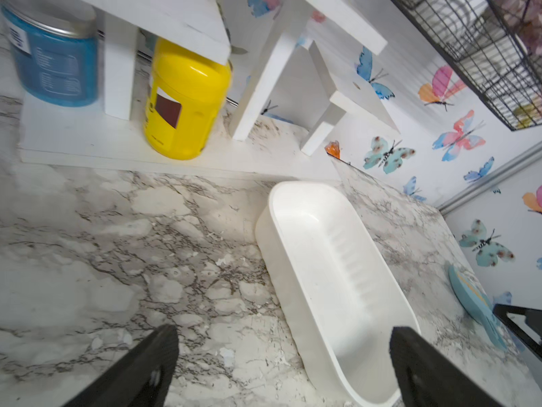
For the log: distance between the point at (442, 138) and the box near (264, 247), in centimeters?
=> It comes to 57.4 cm.
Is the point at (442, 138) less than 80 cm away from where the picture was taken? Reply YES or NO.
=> YES
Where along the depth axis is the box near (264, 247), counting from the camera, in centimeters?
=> Looks like 28.3 cm.
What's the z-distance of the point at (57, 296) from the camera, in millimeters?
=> Close to 185 mm.
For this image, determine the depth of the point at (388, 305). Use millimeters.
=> Close to 304 mm.
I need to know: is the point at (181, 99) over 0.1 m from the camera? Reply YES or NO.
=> YES
